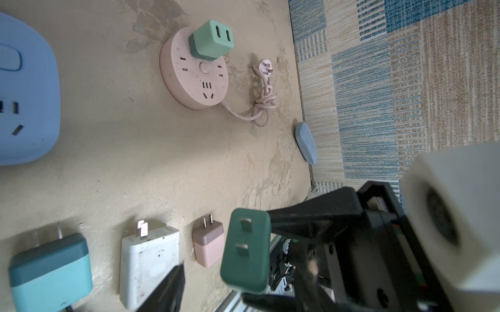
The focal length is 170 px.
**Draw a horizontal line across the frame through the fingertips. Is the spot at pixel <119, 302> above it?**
No

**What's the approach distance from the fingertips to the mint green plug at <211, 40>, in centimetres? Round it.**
19 cm

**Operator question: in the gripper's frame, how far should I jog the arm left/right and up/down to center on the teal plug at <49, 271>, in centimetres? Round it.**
Left 14 cm and down 5 cm

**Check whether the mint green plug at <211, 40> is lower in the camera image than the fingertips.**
No

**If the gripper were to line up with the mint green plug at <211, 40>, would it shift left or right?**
Left

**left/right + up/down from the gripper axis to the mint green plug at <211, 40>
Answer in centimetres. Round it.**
Left 4 cm and up 11 cm

